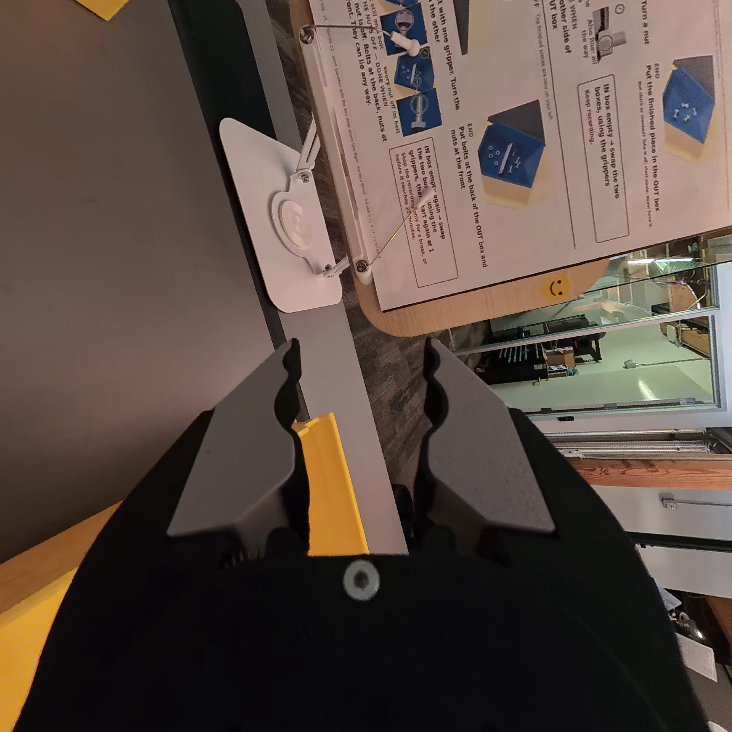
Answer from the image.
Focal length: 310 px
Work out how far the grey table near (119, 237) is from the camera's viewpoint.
9.5in

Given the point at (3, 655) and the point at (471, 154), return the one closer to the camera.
the point at (3, 655)

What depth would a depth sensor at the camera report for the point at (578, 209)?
10.6in

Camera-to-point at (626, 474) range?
89.8in

